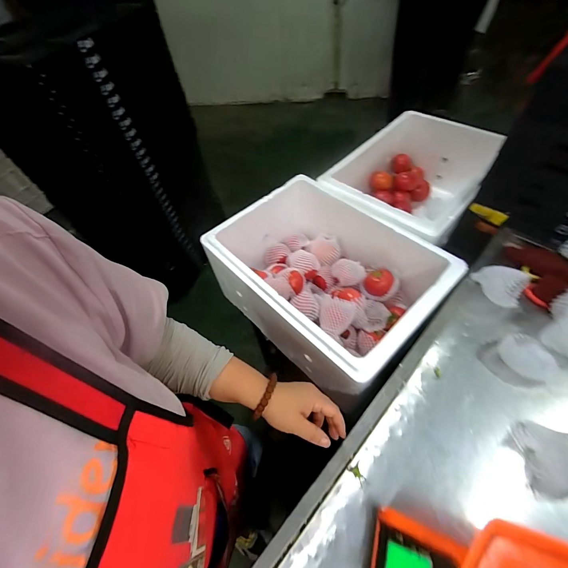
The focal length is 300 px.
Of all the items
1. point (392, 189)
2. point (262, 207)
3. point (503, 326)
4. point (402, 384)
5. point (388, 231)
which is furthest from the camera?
point (392, 189)

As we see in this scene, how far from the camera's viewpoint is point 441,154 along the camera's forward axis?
1015 millimetres

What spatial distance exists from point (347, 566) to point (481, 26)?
255.7 cm

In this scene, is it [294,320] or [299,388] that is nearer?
[299,388]

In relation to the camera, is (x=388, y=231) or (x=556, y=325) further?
(x=388, y=231)

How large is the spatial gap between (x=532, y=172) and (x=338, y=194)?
0.396 meters

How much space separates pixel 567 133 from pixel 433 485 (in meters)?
0.625

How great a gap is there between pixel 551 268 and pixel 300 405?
0.583 meters

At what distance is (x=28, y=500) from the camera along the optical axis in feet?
0.501

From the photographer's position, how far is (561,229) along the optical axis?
0.608 metres

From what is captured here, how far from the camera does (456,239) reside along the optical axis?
3.015ft

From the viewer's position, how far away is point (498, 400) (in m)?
0.497

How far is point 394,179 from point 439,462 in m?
0.867

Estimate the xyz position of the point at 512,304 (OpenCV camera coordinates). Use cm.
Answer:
(44.6, 4.1, 57.8)

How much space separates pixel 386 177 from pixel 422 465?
856mm

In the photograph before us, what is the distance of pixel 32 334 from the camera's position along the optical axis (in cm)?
17.4

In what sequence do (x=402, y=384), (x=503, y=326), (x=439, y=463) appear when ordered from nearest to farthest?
1. (x=439, y=463)
2. (x=402, y=384)
3. (x=503, y=326)

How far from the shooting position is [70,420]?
7.05 inches

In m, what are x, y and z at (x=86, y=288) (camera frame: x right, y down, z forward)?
(-0.154, 0.003, 0.231)

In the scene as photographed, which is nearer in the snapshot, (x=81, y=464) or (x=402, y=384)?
(x=81, y=464)

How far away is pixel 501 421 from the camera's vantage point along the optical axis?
0.470 meters

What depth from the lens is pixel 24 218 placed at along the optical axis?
20.4cm

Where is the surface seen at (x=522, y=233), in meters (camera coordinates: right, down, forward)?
(0.537, -0.114, 0.668)
